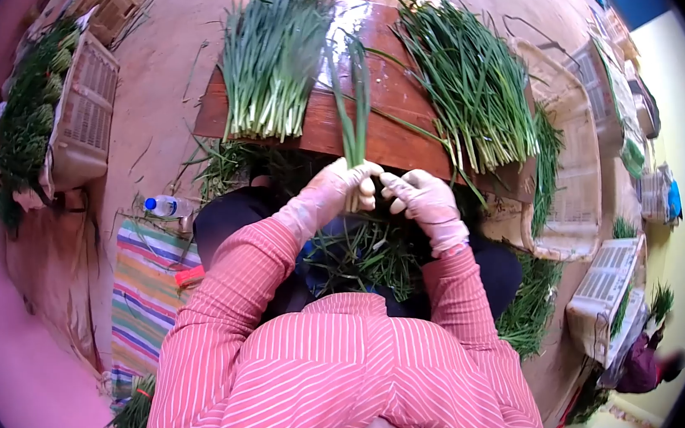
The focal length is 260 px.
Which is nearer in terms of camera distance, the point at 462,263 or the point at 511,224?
the point at 462,263

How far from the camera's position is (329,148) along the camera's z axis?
463 mm

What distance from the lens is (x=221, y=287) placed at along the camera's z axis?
0.274 meters

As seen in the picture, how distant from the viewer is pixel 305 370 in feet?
0.622

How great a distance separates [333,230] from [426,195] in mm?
269

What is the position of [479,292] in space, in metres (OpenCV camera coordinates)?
(0.189, 0.108, 0.303)

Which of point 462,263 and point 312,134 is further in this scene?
point 312,134

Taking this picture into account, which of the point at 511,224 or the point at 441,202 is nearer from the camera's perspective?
the point at 441,202

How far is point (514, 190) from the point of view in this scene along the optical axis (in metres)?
0.474

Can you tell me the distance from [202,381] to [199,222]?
241 mm

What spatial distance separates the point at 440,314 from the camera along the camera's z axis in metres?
0.335

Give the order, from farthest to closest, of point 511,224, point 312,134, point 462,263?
point 511,224
point 312,134
point 462,263

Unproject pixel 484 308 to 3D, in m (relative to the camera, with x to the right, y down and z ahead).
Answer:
(0.198, 0.131, 0.299)

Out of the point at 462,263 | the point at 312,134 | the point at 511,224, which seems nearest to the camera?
the point at 462,263

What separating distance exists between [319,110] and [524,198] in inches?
19.07

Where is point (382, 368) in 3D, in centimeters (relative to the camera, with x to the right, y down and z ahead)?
(3.7, 13.8, 19.8)

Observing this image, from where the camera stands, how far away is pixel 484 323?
0.293 metres

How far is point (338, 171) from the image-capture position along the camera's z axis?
14.23 inches

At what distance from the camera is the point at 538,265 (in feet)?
2.954

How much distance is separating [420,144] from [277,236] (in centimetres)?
32.0

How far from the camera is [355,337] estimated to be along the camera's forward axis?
0.777 ft

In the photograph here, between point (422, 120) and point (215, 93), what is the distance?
1.428ft

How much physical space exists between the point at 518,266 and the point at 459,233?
8.85 inches
